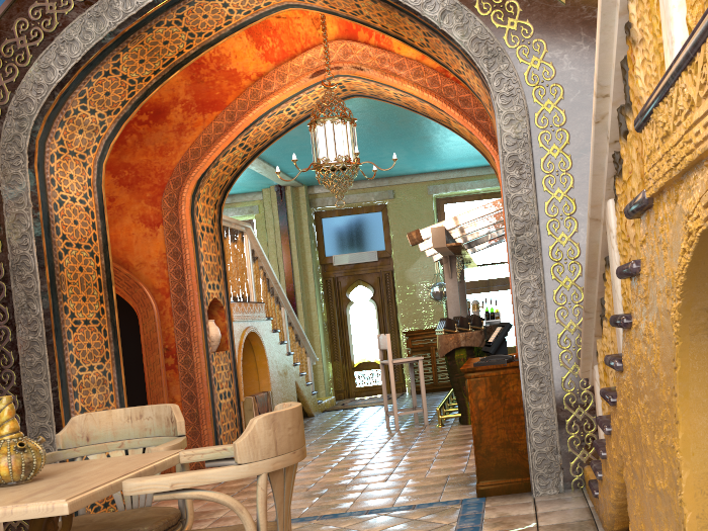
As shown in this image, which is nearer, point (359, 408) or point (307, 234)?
point (359, 408)

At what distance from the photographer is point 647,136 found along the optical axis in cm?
236

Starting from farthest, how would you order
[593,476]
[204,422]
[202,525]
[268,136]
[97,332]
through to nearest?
[268,136]
[204,422]
[97,332]
[202,525]
[593,476]

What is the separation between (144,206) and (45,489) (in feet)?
24.7

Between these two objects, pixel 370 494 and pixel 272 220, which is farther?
pixel 272 220

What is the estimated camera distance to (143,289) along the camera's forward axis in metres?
10.5

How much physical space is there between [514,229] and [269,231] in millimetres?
11805

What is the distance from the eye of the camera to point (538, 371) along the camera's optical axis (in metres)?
6.44

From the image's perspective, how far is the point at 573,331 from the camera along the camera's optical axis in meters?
6.49

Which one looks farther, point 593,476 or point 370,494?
point 370,494

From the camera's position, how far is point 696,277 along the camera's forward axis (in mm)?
1972

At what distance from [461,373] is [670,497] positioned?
875cm

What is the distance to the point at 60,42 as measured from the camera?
23.7 feet

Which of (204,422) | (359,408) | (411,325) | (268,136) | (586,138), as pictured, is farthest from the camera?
(411,325)

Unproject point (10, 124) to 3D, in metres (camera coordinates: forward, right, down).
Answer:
(7.28, -2.57, -1.05)

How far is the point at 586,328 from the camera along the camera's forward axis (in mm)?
5073

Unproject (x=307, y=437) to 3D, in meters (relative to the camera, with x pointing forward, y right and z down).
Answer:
(12.27, -0.59, 2.42)

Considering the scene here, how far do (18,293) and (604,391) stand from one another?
486 centimetres

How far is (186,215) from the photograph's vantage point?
10407 millimetres

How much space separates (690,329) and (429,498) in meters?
5.11

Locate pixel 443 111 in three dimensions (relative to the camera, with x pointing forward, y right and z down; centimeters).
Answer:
(1015, 102, -178)

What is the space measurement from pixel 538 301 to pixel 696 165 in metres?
4.64

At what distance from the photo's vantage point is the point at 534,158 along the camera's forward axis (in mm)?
6626
